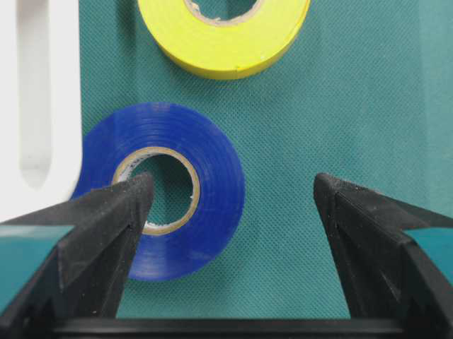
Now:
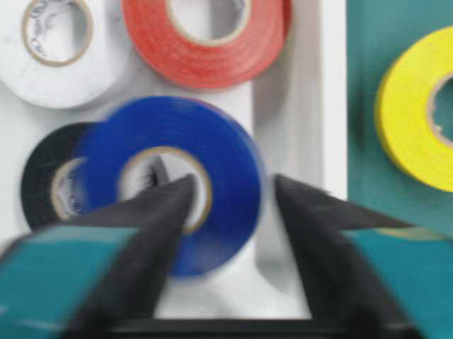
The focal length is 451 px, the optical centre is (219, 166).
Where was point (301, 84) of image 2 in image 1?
out of view
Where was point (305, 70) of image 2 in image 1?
out of view
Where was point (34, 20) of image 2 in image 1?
out of view
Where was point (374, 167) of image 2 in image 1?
[146, 60]
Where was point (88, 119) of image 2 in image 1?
out of view
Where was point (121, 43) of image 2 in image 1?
out of view
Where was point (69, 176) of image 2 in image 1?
out of view
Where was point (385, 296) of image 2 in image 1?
on the gripper
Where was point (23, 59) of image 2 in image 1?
out of view
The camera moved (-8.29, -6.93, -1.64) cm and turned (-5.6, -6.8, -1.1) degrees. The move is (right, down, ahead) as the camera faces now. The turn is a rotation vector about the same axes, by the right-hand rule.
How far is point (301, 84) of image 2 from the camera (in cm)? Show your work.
Same point in image 1: out of view, so can't triangulate
Depth ≈ 20.2 cm
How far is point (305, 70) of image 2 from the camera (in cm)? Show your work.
Same point in image 1: out of view, so can't triangulate
Depth ≈ 19.7 cm
